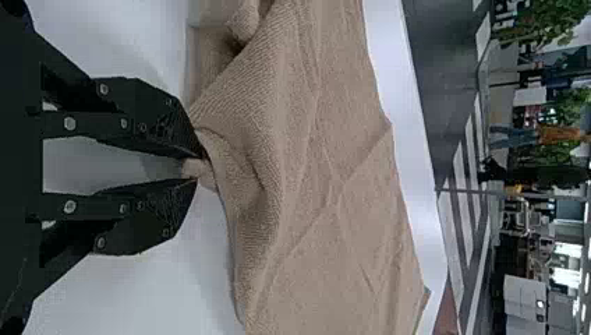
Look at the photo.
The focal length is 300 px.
estimated 3D distance, the point at (x=240, y=85) to the point at (x=350, y=321) ... 30.7 centimeters
the point at (x=350, y=321) depth beyond the point at (x=91, y=298) ... 19.9 centimeters
camera-nearest of the point at (x=176, y=277) and the point at (x=397, y=63) ... The point at (x=176, y=277)
viewer distance to the point at (x=138, y=27) ... 17.3 centimeters
depth to the point at (x=414, y=157) ... 51.4 centimeters
